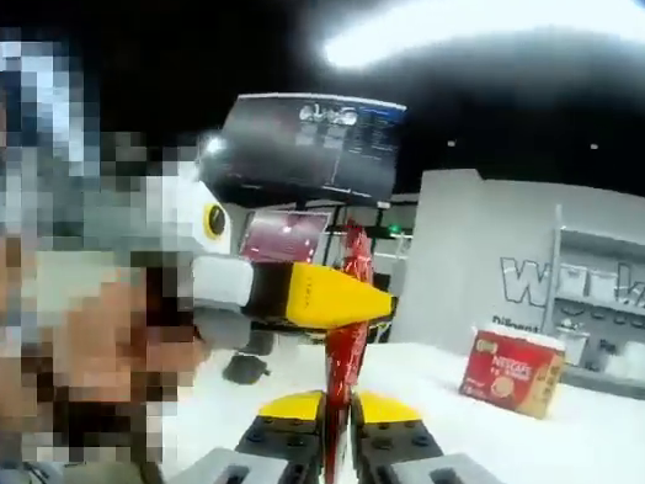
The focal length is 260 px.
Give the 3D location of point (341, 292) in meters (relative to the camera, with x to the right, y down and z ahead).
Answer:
(0.008, 0.022, 0.113)

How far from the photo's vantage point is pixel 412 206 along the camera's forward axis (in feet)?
12.385

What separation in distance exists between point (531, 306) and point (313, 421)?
2.794 m

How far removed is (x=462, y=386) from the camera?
507 mm

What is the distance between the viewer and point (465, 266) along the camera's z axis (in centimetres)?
239.7

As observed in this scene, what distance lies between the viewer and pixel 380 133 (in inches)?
27.57

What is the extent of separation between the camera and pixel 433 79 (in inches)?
65.86

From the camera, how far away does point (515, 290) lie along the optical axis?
206.9 cm

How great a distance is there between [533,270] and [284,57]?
308.6 centimetres

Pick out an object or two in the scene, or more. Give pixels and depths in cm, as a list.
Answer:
- red Nescafe box [513,372]: 41.5 cm

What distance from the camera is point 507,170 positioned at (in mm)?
2256

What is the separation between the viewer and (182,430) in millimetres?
202

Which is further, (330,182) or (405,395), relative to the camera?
(330,182)

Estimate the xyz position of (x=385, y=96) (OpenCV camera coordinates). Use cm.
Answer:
(54.9, -134.8, 206.6)

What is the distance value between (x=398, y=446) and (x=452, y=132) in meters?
2.721

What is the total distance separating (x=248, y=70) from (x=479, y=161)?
2.561 metres

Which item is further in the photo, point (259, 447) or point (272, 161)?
point (272, 161)

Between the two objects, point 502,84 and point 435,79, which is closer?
point 502,84
